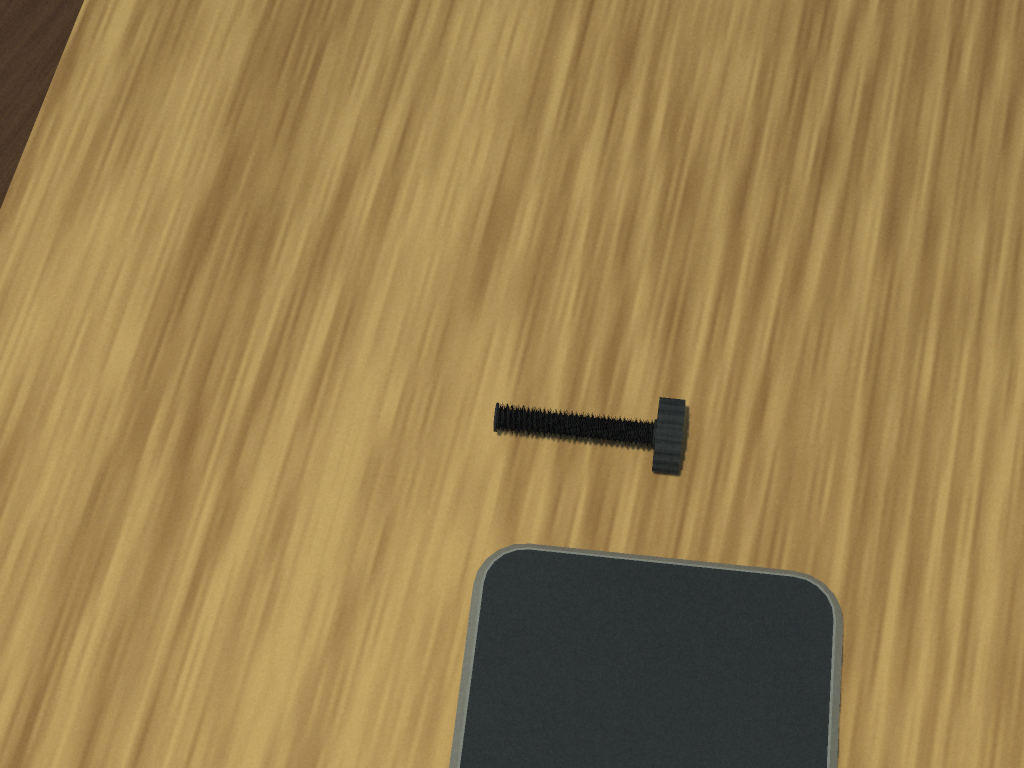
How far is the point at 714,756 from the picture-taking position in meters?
0.39

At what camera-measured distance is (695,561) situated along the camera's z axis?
41.1 cm

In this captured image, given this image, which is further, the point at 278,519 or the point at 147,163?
the point at 147,163

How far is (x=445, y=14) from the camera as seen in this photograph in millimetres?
482

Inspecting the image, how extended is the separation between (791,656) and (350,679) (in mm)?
81

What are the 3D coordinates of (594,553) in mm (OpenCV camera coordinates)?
(15, 32, 411)

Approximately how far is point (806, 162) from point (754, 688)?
0.12m

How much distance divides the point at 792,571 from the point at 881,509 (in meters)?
0.03

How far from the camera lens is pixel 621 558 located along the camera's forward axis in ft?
1.34

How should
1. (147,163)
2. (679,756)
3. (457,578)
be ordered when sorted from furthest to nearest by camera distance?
1. (147,163)
2. (457,578)
3. (679,756)

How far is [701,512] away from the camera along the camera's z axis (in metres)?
0.42

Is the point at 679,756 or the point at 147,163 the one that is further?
the point at 147,163

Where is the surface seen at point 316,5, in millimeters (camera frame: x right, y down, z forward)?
(-43, -83, 483)

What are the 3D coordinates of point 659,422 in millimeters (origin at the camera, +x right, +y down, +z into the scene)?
(28, 7, 417)

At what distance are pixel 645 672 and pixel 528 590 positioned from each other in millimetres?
27

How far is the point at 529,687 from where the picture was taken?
0.40 m

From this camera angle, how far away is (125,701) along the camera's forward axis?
0.41m

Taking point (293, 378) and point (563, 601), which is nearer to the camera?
point (563, 601)

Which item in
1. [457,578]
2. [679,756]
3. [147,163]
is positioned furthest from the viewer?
[147,163]

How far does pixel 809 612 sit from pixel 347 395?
101mm

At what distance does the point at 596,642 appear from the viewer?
0.40 m

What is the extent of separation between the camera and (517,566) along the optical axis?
0.41 metres

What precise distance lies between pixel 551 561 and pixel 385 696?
0.129 ft
